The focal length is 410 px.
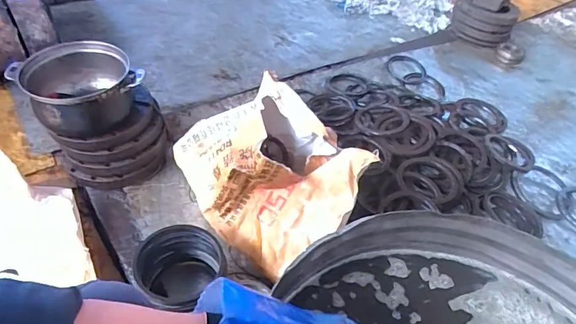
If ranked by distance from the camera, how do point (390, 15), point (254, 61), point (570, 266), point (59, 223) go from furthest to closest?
point (390, 15), point (254, 61), point (59, 223), point (570, 266)

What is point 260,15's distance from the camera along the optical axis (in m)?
1.562

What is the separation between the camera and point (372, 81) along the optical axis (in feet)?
4.024

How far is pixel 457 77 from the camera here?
1403 mm

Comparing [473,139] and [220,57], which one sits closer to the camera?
[473,139]

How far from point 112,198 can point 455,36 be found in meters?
1.220

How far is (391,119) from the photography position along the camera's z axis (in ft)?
3.597

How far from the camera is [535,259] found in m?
0.583

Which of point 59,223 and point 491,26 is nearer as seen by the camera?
point 59,223

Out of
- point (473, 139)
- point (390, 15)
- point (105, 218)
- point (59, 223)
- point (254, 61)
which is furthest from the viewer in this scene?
point (390, 15)

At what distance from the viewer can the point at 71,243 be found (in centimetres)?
83.5

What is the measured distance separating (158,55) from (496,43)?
115.6cm

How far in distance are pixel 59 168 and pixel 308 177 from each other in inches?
25.03

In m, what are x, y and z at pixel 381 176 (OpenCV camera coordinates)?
(0.222, 0.036, 0.988)

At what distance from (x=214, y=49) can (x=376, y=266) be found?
3.394ft

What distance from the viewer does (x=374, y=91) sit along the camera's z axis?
1.229 m

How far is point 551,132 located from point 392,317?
952 millimetres

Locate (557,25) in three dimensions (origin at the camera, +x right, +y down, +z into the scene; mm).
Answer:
(1087, -551, 1668)

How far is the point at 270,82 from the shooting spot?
3.103 feet

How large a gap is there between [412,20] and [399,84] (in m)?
0.372

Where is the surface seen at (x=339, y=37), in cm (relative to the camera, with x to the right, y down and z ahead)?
(18.4, -44.8, 148.6)

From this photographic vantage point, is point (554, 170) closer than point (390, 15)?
Yes

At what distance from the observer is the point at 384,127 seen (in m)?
1.070
